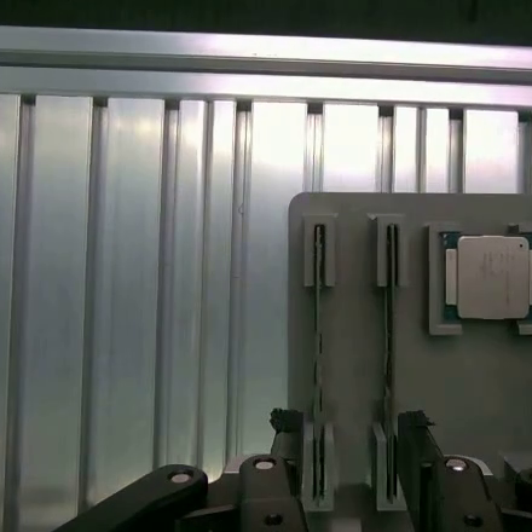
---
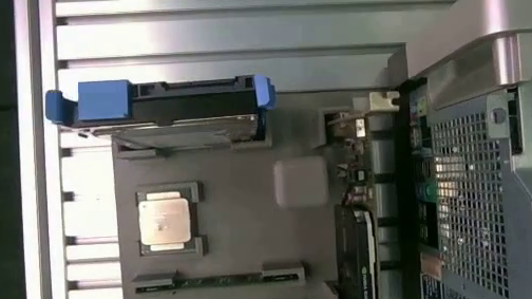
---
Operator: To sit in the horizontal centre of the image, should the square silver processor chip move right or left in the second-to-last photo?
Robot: left
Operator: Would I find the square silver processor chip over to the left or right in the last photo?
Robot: left
